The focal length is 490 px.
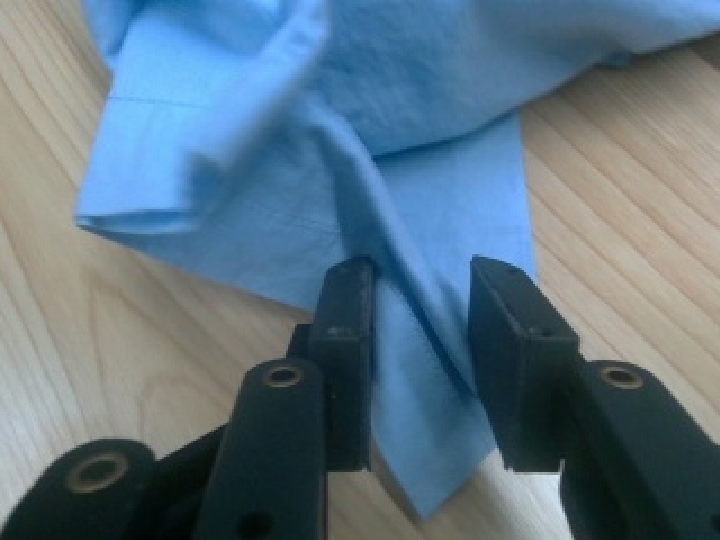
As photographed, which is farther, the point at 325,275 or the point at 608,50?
the point at 608,50

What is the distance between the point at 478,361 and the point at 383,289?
2.3 cm

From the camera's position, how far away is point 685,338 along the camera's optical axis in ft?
0.371

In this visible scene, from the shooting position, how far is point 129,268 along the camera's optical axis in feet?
0.390

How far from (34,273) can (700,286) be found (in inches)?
6.38

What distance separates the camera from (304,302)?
9.8cm

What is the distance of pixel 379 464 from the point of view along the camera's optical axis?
0.294ft

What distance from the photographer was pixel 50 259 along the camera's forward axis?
12.0 centimetres

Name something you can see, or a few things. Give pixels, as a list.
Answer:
- cloth (354,124)

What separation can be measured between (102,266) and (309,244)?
0.055 meters

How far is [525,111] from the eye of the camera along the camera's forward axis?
0.137 metres

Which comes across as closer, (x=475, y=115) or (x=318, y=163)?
(x=318, y=163)

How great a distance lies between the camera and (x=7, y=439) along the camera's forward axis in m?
0.105

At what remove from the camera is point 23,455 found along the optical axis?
104 mm

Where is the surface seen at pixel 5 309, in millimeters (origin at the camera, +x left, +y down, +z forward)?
(82, 9, 115)

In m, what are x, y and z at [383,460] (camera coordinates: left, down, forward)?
(-0.004, 0.034, 0.088)

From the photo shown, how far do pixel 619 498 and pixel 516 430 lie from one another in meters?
0.021

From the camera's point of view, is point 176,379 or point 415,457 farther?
point 176,379
